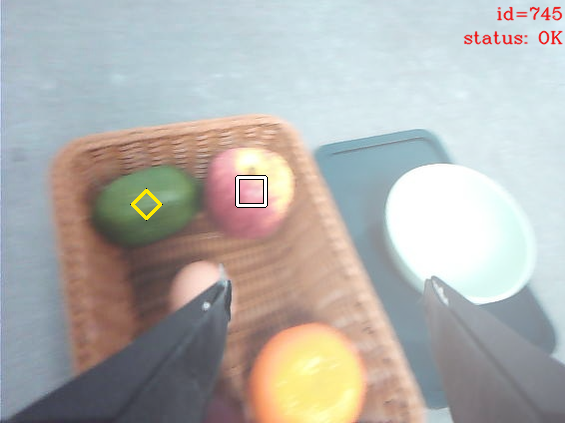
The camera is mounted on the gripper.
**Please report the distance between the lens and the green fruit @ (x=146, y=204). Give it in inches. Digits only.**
13.4

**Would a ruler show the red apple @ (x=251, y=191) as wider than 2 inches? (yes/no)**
yes

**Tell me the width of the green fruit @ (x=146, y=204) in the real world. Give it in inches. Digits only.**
2.2

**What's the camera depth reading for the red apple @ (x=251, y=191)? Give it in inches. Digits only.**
13.8

